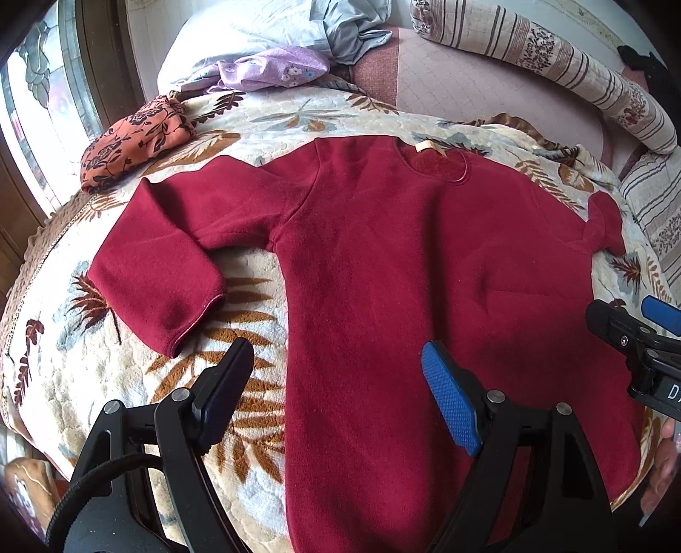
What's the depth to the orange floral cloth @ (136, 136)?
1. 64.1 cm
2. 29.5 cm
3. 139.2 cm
2. 29.5 cm
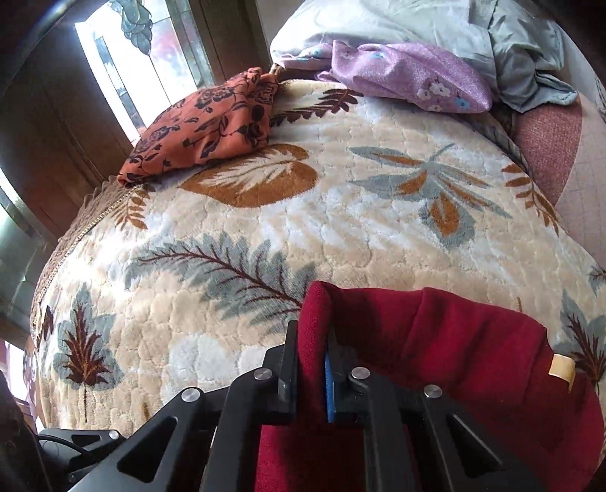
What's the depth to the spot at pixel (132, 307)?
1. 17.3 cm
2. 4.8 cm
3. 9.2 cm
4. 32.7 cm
1. 17.3 cm
